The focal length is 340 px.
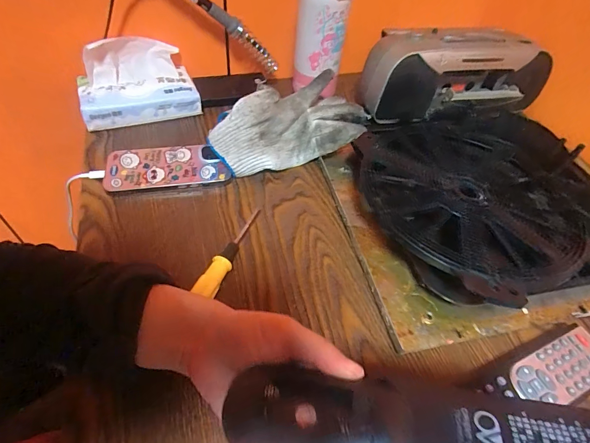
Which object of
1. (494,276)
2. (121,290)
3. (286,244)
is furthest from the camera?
(286,244)

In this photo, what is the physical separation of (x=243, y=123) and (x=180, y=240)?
0.502 ft

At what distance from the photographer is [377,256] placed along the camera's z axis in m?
0.362

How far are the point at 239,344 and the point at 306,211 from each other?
0.216m

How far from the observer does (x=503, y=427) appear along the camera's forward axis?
6.00 inches

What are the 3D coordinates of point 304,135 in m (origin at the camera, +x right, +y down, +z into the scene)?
(0.012, -0.110, 0.439)

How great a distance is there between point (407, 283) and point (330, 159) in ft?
0.652

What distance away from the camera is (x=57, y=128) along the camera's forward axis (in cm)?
60.3

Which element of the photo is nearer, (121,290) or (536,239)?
(121,290)

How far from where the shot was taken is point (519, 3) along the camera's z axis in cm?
59.3

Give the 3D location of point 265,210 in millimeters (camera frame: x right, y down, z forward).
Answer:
(-34, -13, 395)

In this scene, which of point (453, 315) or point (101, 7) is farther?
point (101, 7)

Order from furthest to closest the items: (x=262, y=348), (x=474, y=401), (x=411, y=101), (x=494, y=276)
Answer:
1. (x=411, y=101)
2. (x=494, y=276)
3. (x=262, y=348)
4. (x=474, y=401)

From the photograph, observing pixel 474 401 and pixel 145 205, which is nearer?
pixel 474 401

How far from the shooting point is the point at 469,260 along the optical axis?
0.985 feet

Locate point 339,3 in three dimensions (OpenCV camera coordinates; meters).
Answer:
(0.054, -0.265, 0.417)

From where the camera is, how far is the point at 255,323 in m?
0.209

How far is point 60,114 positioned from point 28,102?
0.046m

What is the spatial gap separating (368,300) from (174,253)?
0.202 m

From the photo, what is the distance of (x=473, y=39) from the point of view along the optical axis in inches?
17.79

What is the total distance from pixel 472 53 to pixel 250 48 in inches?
11.75

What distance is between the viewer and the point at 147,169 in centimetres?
41.6

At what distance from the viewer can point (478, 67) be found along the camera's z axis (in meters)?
0.451
